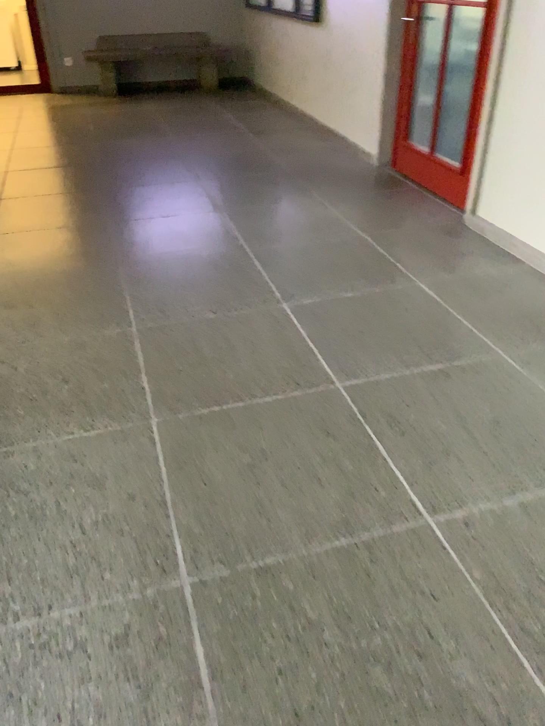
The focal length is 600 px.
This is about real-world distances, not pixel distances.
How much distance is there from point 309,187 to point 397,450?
9.04 feet

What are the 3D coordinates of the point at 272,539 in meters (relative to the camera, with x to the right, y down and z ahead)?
(0.00, 0.50, 1.64)

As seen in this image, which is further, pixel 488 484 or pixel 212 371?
pixel 212 371

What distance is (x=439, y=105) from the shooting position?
3766mm

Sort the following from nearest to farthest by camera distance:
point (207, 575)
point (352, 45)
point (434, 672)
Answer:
1. point (434, 672)
2. point (207, 575)
3. point (352, 45)

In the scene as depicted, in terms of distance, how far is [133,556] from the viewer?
1.60 metres

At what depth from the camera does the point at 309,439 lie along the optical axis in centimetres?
200

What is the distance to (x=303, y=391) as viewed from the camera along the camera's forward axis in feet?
7.27

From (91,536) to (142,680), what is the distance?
46 centimetres

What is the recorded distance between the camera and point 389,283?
9.69ft

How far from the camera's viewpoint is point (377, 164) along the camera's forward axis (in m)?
4.59

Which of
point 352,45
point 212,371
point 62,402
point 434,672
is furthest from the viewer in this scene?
point 352,45

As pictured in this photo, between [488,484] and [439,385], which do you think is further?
[439,385]

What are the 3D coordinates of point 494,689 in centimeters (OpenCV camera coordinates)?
(47, 71, 129)

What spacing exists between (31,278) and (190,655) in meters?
2.27

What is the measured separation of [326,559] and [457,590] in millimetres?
331

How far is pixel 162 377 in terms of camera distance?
2.30 metres

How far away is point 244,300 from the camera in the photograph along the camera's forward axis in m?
2.82

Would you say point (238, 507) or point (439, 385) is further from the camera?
point (439, 385)

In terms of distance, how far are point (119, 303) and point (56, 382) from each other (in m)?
0.65

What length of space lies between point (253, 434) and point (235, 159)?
136 inches

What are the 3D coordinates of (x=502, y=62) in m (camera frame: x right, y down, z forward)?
(1.19, -1.51, 3.11)

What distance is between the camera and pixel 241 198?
4.07 metres
